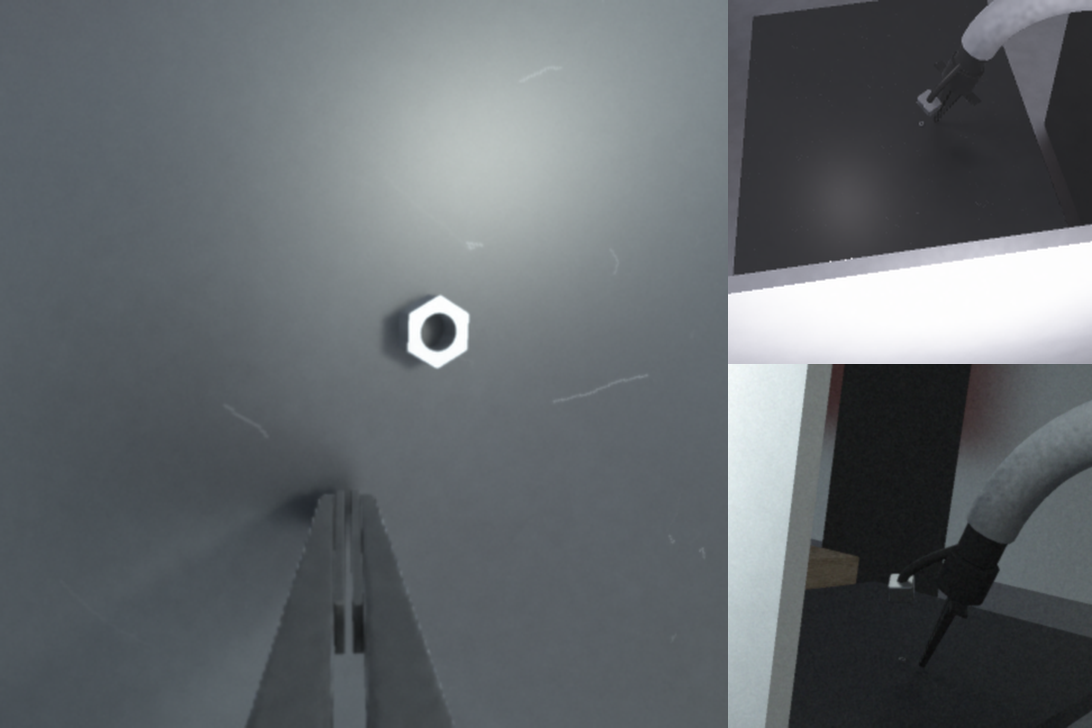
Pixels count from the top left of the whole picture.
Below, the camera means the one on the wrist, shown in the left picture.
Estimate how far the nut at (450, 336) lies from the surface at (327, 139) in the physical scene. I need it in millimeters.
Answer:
35 mm
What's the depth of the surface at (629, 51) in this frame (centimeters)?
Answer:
11.2 cm
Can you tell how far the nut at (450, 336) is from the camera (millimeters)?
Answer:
107 mm
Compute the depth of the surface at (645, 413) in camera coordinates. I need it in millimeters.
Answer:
124 mm
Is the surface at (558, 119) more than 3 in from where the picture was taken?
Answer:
Yes
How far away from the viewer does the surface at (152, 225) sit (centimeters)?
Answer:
9.4 cm
